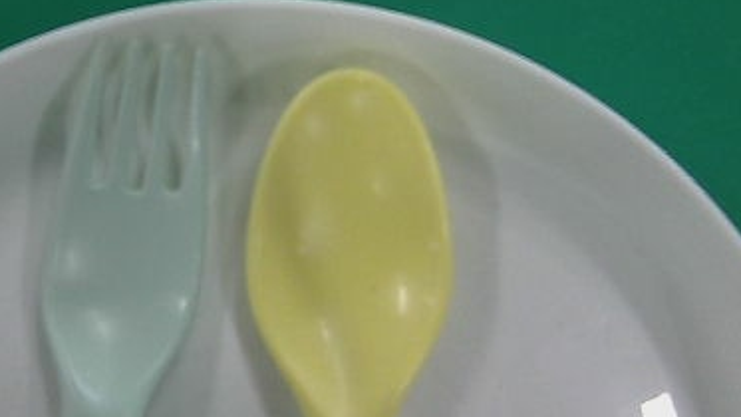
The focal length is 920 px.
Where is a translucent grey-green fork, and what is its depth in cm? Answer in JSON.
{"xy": [124, 275], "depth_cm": 14.6}
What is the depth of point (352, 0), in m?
0.16
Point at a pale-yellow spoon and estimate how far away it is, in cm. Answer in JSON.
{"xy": [350, 257], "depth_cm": 14.3}
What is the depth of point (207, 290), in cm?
14.9
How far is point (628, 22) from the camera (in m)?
0.17
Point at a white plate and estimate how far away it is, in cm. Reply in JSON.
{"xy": [638, 296], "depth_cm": 15.2}
